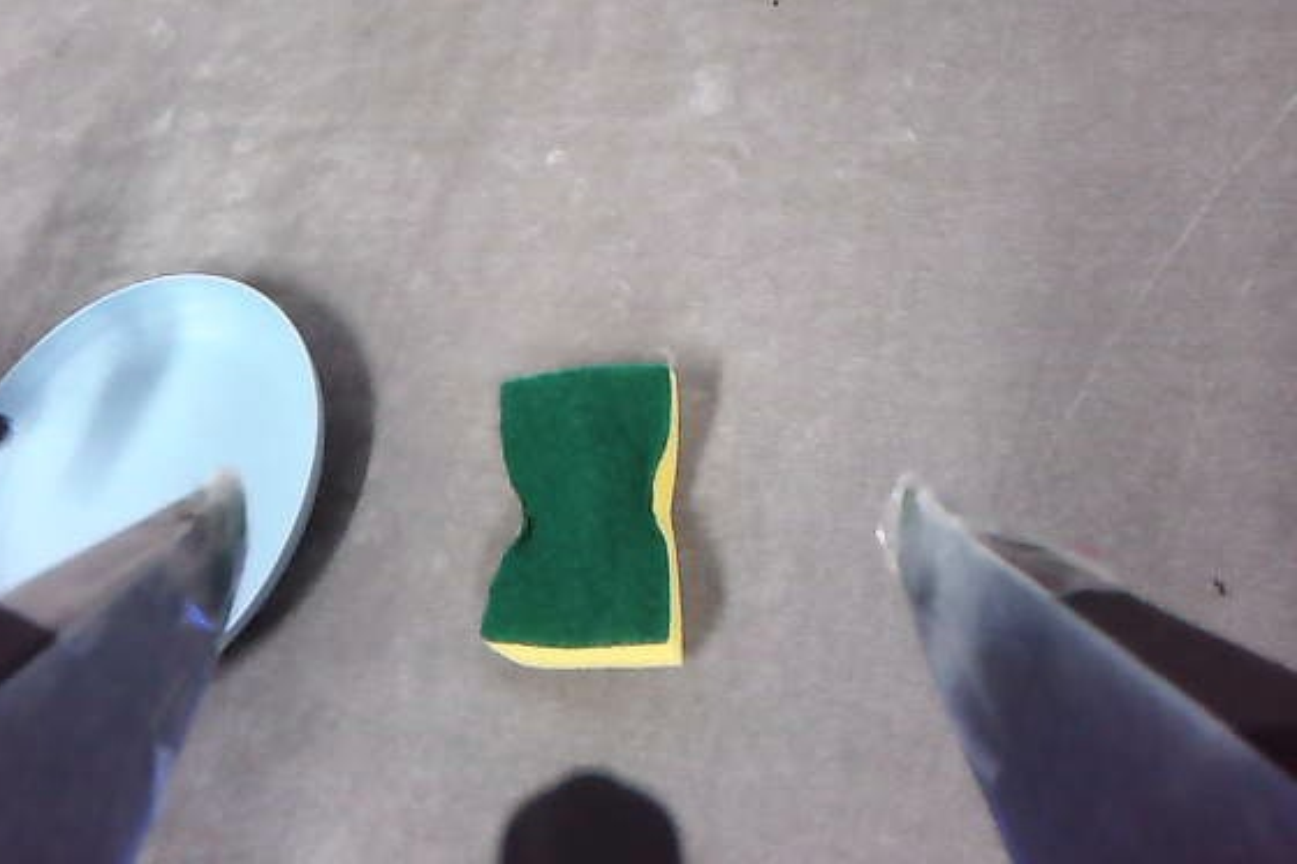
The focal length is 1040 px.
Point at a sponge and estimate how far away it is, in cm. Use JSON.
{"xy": [584, 591], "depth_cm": 34.4}
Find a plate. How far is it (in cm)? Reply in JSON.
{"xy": [181, 378], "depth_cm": 48.5}
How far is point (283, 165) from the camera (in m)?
0.540
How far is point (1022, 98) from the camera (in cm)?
40.9
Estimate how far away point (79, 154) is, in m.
0.604
